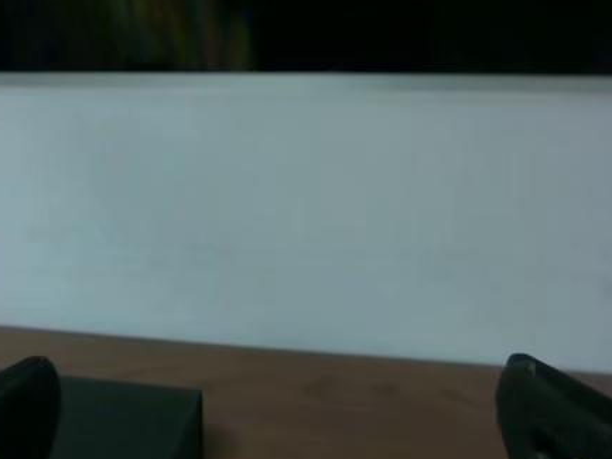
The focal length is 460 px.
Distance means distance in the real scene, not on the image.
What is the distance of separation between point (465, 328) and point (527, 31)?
39.0 cm

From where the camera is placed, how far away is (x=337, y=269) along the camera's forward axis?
0.630m

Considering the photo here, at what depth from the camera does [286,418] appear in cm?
50.8

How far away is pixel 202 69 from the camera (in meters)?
0.620

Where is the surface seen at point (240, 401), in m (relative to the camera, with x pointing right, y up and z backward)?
(-0.077, -0.202, -0.534)

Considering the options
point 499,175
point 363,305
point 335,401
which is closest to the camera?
point 335,401

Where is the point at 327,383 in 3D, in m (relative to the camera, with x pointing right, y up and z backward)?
(0.026, -0.194, -0.582)

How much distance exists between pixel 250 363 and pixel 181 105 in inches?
14.01

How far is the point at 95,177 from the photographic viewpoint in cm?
61.5

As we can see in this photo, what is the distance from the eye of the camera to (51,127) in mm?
602

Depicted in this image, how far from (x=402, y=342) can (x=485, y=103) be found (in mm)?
331

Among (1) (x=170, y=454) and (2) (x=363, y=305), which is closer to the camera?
(1) (x=170, y=454)

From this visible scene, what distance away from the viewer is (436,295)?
0.633 metres

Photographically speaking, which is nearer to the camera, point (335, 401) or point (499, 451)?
point (499, 451)

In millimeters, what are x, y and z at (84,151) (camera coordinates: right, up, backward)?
(-306, 107, -607)

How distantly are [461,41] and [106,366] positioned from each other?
623 millimetres

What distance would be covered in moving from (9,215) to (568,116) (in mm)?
760

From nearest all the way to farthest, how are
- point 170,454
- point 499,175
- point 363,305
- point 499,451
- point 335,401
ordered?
1. point 170,454
2. point 499,451
3. point 335,401
4. point 499,175
5. point 363,305

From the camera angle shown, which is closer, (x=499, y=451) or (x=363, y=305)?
(x=499, y=451)

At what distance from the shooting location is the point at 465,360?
653 mm

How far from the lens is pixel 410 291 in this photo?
633 mm

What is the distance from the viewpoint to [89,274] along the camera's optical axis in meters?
0.650

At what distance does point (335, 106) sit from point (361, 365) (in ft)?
1.128
